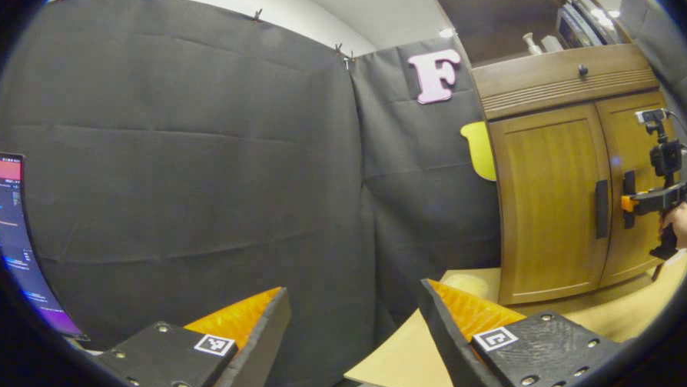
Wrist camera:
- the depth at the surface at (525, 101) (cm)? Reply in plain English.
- Maybe 32.2 centimeters.
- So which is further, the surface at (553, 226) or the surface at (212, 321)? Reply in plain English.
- The surface at (553, 226).
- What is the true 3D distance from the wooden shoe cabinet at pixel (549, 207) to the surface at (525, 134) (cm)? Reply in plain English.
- The distance is about 15.5 centimeters.
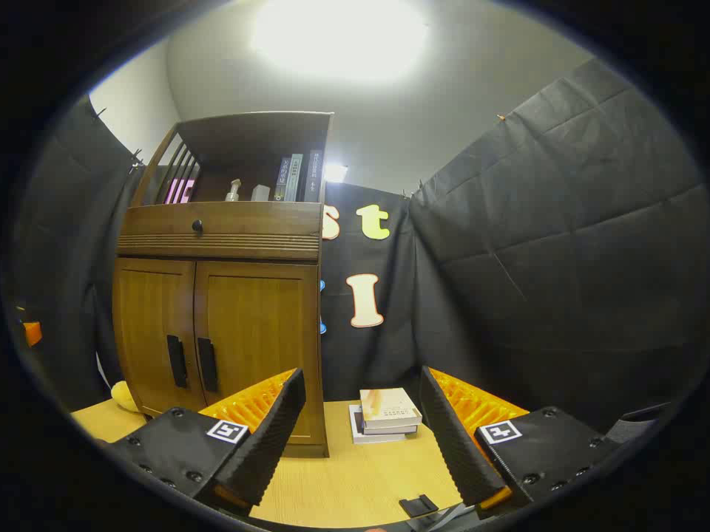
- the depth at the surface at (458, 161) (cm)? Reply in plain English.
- Maybe 95.3 centimeters.
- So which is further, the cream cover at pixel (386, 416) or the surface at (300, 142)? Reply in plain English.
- The surface at (300, 142).
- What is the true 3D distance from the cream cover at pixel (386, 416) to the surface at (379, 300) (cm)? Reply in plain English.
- The distance is about 79.8 centimeters.
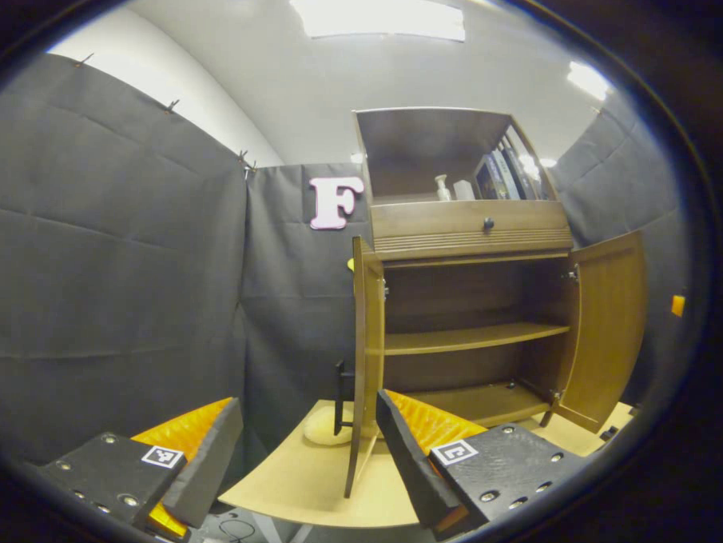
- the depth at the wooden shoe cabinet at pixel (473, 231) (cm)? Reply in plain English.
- Maybe 61.5 centimeters.
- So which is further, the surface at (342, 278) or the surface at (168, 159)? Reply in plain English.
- The surface at (342, 278).
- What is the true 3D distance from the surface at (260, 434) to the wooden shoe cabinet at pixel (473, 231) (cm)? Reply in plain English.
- The distance is about 133.0 centimeters.
